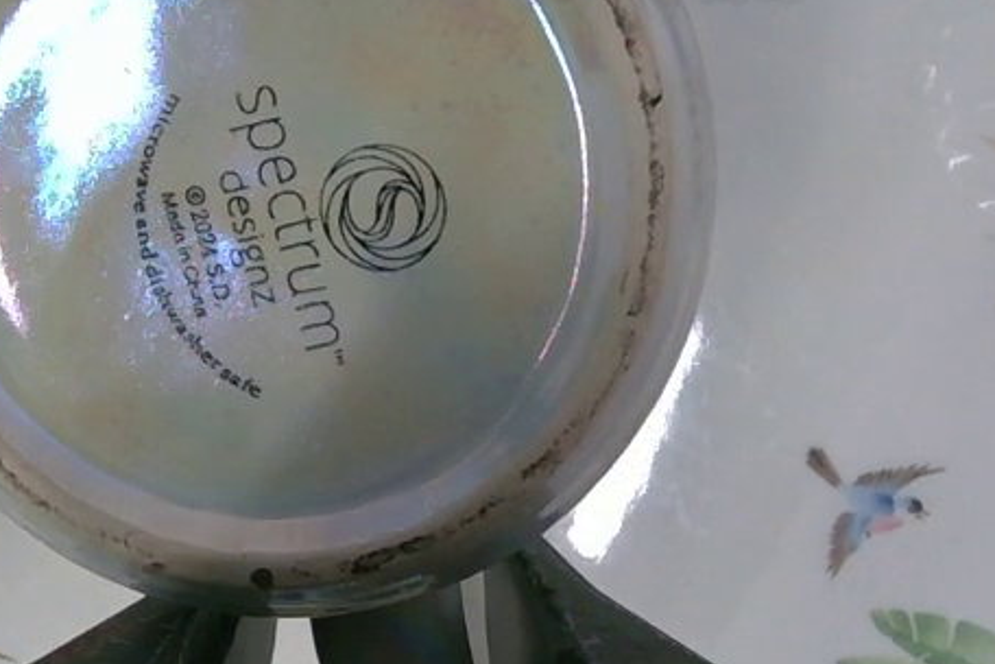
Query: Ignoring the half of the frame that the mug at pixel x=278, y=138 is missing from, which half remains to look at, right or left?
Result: left
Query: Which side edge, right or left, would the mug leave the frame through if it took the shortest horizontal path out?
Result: left
